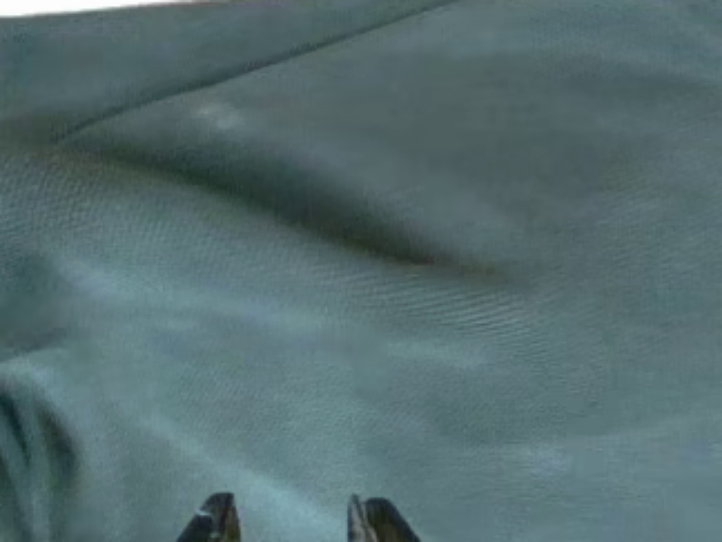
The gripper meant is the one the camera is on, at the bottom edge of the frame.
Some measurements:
<question>Which way and how far, horizontally and vertically, to line the fingers up with the garment at (313, 246)?</question>
<answer>0.0 centimeters to the right and 0.9 centimeters up.</answer>
<question>how far ahead along the gripper direction is the garment at (313, 246)</question>
<answer>7.2 centimeters.</answer>
